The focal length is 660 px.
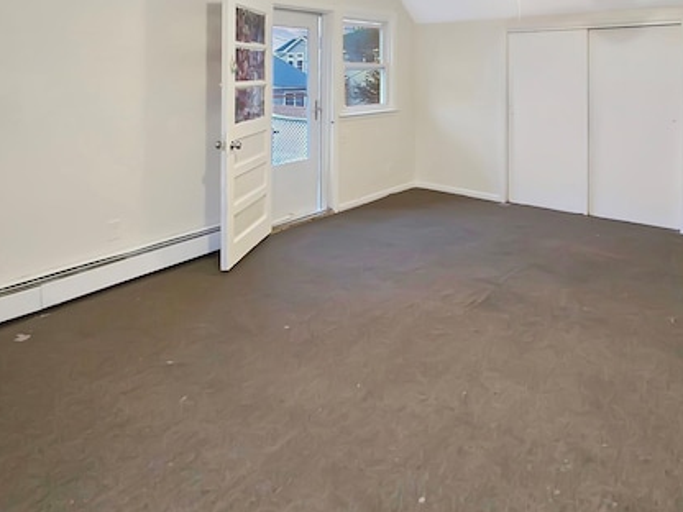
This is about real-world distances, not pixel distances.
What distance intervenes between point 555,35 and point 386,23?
5.57 ft

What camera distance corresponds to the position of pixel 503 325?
140 inches

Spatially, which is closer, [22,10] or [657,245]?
[22,10]

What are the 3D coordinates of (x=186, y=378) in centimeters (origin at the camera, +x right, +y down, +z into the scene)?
(-69, 55, 305)

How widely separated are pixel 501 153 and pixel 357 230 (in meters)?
1.99

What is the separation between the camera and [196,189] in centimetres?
490

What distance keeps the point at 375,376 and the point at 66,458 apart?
4.20ft

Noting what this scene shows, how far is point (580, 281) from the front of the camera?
14.0ft

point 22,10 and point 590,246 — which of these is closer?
point 22,10

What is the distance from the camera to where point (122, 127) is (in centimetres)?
428

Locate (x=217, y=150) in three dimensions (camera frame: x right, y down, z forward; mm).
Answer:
(-918, -791, 4987)

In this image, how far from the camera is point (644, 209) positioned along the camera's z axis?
5789 mm

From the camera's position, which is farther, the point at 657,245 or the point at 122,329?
the point at 657,245

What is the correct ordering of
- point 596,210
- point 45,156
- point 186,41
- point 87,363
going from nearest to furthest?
point 87,363
point 45,156
point 186,41
point 596,210

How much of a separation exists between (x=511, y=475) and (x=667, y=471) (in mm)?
533

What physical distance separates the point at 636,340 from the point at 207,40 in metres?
3.48

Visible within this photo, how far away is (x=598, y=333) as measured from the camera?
3.41 metres

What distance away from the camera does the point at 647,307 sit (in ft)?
12.3

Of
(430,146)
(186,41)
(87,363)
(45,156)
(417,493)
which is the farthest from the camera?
(430,146)

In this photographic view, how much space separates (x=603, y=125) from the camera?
19.5ft

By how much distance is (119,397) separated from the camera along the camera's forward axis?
9.45 ft

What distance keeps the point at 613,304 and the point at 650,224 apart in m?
2.29

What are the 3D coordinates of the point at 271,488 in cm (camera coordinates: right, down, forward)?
(-23, 77, 224)
